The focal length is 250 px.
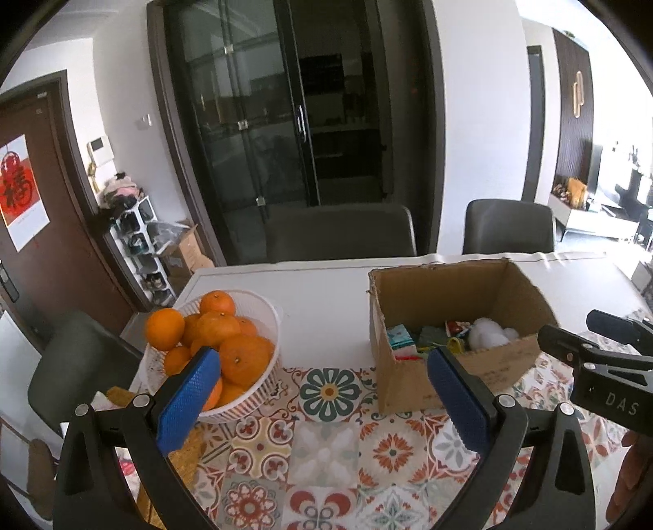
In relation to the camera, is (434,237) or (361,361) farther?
(434,237)

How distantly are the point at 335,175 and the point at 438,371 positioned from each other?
3.23 meters

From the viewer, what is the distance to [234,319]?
0.36 m

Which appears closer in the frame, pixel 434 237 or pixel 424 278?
pixel 424 278

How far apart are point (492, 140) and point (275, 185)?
132.4cm

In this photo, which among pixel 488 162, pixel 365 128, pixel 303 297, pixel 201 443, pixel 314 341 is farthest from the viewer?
pixel 365 128

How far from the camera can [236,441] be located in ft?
0.98

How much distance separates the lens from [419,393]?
0.844ft

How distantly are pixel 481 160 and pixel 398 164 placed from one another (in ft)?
1.71

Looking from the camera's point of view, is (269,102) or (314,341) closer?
(314,341)

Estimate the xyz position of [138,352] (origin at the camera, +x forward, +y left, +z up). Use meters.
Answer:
(0.623, 0.601, -0.245)

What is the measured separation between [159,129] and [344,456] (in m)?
1.72

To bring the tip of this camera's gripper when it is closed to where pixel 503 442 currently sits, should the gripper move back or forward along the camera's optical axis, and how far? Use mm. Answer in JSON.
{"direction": "back", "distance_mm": 85}

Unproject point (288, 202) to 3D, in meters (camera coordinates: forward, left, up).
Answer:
(1.498, 0.216, 0.466)

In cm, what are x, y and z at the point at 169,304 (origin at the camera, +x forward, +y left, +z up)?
(167.1, 118.5, -20.9)

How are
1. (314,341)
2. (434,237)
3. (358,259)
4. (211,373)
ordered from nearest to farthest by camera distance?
1. (211,373)
2. (314,341)
3. (358,259)
4. (434,237)

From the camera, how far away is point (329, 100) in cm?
257.9

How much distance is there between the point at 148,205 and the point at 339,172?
2.32 m

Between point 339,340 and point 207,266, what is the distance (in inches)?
59.32

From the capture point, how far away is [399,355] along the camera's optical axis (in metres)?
0.32

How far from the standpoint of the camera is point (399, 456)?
261mm

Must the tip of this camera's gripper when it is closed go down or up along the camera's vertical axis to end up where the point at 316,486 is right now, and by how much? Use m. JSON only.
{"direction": "down", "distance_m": 0.237}

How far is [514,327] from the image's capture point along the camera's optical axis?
11.92 inches

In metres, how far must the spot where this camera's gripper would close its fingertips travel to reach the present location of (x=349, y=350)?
0.30

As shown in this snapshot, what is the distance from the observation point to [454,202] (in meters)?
1.28

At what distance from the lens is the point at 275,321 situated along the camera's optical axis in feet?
1.27

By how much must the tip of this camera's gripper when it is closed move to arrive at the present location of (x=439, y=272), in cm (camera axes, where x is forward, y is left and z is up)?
(19.1, -16.1, 4.2)
